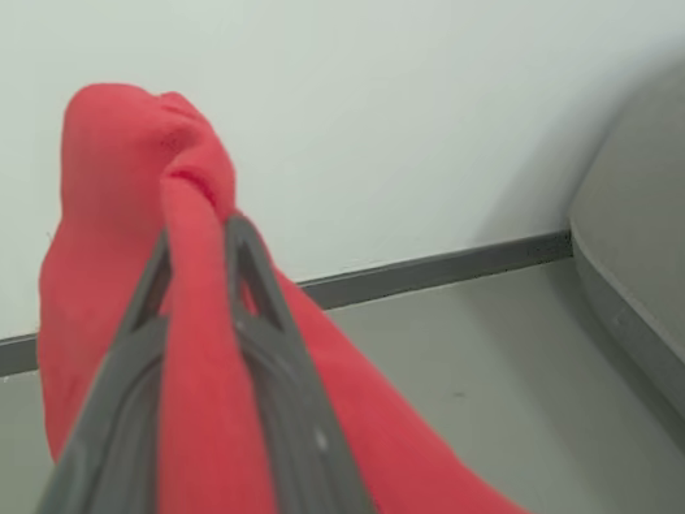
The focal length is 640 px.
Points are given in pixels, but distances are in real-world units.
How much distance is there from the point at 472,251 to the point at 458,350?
115 mm

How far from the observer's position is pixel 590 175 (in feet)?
2.150

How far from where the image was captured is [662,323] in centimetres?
60.6

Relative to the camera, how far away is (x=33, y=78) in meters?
0.393

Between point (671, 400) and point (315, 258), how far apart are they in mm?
343

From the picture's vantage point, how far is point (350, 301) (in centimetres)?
71.4

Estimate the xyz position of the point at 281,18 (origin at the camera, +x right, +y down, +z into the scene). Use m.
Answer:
(-0.042, -0.171, 0.446)

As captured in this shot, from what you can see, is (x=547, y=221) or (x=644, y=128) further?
(x=547, y=221)

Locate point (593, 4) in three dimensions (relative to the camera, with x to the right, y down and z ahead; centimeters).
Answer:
(20.6, -21.1, 56.2)

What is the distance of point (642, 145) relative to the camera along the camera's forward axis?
1.965ft

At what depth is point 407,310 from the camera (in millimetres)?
727

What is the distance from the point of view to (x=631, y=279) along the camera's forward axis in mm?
624

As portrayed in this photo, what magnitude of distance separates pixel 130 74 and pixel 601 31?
409mm

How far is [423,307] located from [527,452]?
0.177 m

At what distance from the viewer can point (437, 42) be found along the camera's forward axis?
0.522m

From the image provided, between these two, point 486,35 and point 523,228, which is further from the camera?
point 523,228

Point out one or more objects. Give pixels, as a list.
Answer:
- cloth (111,159)

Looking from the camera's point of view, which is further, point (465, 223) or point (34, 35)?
point (465, 223)
